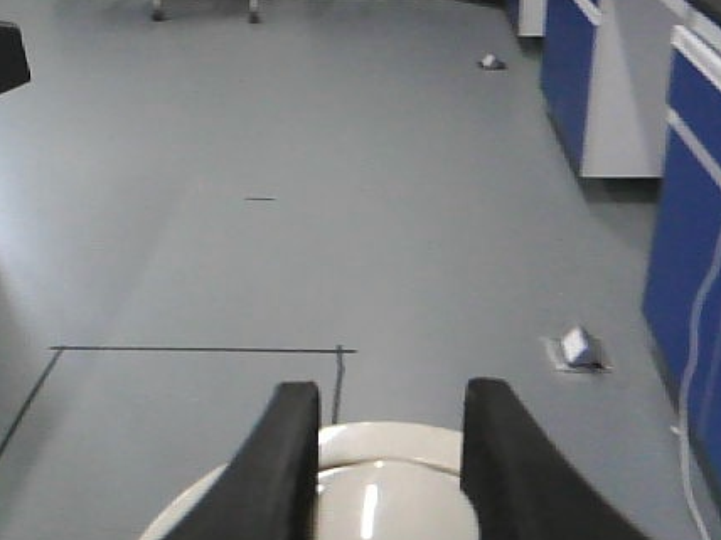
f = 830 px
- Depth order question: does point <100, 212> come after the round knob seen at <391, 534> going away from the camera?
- Yes.
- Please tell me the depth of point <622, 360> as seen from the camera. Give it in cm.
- Point <622, 360> sits about 175.0 centimetres away.
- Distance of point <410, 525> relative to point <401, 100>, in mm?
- approx 3161 millimetres
